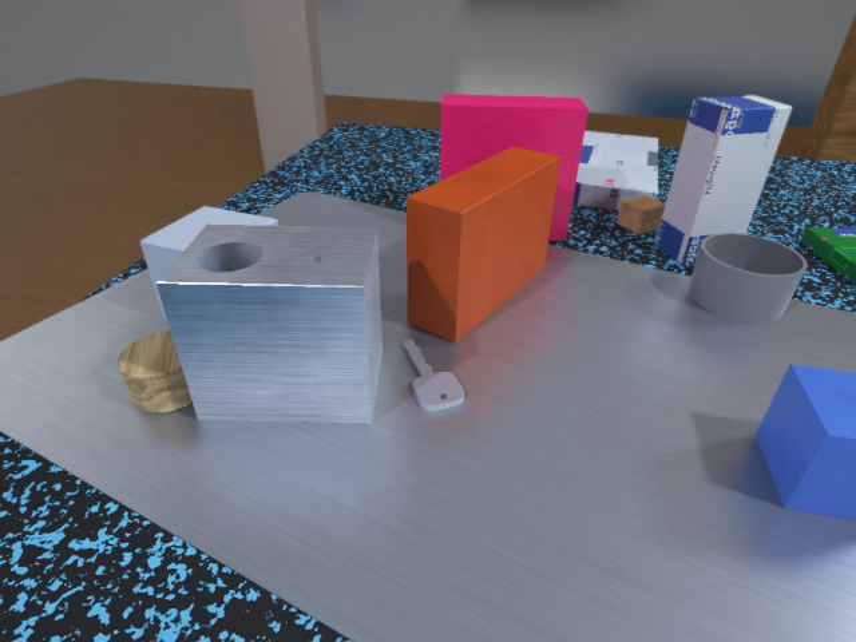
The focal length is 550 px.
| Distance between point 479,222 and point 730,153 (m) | 0.194 |
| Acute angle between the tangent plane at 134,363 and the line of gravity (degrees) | 90 |
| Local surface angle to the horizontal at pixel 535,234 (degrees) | 90 |
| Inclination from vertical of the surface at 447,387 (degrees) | 89 |
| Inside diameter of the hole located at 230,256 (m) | 0.028 |
